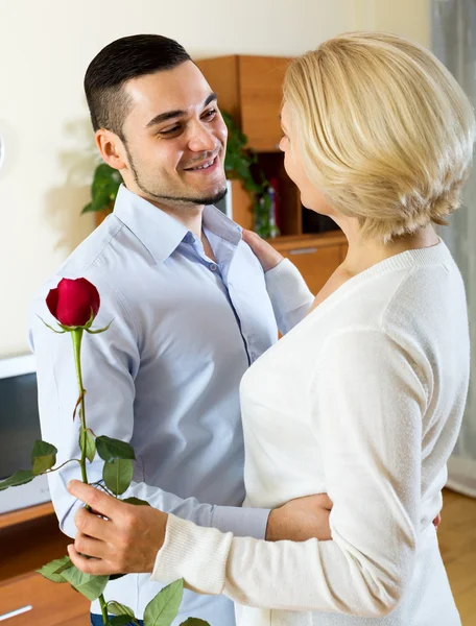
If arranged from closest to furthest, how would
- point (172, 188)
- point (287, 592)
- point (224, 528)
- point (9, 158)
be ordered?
point (287, 592)
point (224, 528)
point (172, 188)
point (9, 158)

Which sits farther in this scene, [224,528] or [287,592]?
[224,528]

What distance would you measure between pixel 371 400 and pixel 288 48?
11.7 ft

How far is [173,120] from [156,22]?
7.75 feet

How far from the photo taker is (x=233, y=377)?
146cm

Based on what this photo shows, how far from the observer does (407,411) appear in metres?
0.98

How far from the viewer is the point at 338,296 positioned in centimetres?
109

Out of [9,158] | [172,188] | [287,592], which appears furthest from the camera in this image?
[9,158]

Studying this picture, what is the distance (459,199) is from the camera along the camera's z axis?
119cm

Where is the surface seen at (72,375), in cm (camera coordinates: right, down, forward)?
(-25, 10, 128)

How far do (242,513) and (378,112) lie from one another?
0.61 m

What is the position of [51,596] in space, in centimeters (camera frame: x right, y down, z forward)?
(-65, 99, 291)

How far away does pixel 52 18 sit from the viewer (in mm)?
3344

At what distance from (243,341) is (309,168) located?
0.48 metres

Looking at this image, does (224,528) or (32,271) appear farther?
(32,271)

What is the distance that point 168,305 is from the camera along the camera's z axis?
4.66 feet

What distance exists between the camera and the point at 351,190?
1079 millimetres

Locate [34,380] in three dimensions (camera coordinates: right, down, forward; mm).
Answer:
(-768, 255, 3150)

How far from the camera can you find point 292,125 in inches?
45.1

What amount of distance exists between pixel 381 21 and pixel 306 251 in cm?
150

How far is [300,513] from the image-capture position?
3.84 ft

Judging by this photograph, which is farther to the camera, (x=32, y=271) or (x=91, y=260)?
(x=32, y=271)

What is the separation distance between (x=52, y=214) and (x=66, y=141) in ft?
1.00
